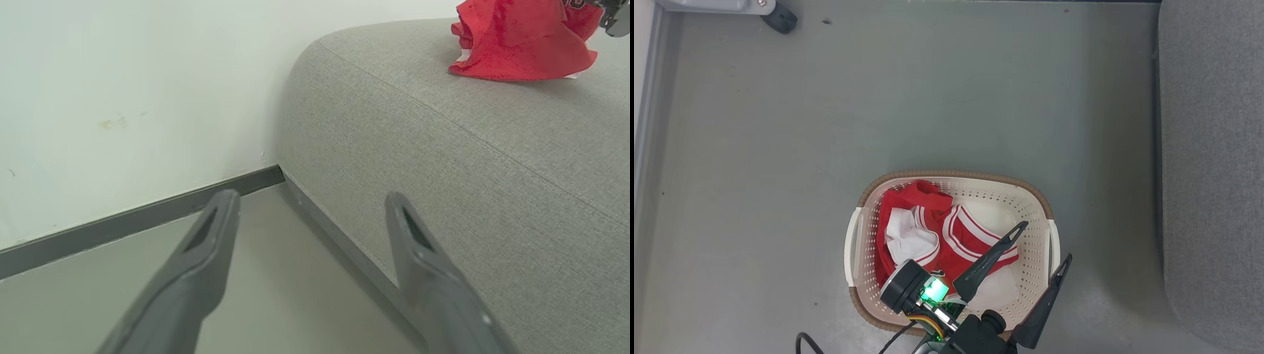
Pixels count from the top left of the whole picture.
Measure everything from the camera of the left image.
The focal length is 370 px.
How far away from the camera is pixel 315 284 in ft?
1.908

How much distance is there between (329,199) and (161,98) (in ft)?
0.926

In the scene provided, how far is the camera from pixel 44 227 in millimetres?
512

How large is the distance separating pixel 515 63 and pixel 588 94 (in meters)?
0.100

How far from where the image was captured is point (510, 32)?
0.403 meters

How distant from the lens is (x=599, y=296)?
297 mm

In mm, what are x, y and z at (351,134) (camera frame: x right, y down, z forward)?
(49, -55, 479)

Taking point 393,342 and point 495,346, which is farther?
point 393,342

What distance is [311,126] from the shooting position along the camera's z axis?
21.13 inches

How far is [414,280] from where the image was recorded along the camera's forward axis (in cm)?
10.0

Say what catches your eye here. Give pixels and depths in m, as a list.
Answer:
- jersey [519,16]: 0.393 m
- seat [502,150]: 0.357 m
- wall [51,53]: 0.408 m

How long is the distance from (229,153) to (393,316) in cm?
38.8

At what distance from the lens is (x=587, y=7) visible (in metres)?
0.415

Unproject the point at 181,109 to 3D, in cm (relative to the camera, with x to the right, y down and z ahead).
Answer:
(-20.0, -10.2, 54.7)

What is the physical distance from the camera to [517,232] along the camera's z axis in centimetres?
33.8

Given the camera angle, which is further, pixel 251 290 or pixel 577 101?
pixel 251 290

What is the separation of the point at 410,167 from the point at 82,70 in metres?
0.412

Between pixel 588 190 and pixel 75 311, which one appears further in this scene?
pixel 75 311
